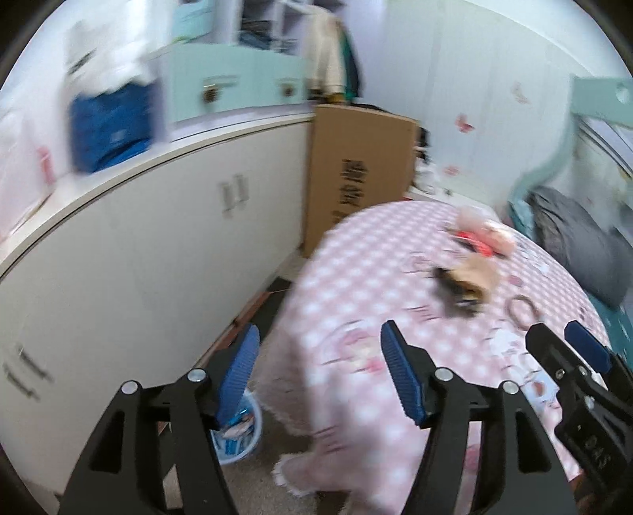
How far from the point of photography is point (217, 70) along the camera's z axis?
502 mm

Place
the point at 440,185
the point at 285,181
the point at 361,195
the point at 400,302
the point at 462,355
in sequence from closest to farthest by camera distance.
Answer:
the point at 462,355
the point at 400,302
the point at 285,181
the point at 361,195
the point at 440,185

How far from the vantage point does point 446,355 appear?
188 millimetres

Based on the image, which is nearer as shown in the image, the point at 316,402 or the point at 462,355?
the point at 316,402

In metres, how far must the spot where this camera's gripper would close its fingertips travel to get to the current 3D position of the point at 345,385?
0.069

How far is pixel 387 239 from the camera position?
324 mm

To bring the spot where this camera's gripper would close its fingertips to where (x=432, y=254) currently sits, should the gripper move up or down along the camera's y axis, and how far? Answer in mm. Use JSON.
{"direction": "up", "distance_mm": 48}

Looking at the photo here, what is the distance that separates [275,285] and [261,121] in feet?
2.516

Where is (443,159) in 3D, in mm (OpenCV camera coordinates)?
(839, -708, 1375)

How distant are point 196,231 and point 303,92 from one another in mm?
826

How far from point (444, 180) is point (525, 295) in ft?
4.818

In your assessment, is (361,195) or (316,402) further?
(361,195)

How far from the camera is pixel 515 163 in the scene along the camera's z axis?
1132mm

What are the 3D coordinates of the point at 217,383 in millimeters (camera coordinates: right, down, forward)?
(-35, 41, 72)

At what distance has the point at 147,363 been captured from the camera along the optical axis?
1.736ft

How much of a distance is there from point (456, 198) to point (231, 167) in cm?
136.6

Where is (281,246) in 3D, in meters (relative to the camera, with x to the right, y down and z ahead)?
(-0.177, -0.087, 1.142)

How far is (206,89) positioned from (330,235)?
61.4cm

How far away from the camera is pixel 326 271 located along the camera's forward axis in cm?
26.4

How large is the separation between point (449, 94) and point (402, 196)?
913mm

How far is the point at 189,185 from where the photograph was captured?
20.61 inches

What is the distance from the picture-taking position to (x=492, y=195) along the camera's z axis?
134.4 cm

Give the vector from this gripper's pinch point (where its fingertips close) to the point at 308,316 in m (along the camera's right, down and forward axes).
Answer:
(-0.009, 0.012, 0.084)

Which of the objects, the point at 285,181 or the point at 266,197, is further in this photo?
the point at 285,181

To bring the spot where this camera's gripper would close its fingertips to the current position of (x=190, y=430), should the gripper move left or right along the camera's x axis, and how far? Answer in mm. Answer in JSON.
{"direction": "left", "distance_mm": 35}

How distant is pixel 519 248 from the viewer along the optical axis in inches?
13.91

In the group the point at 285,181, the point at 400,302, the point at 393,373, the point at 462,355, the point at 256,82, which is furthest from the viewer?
the point at 285,181
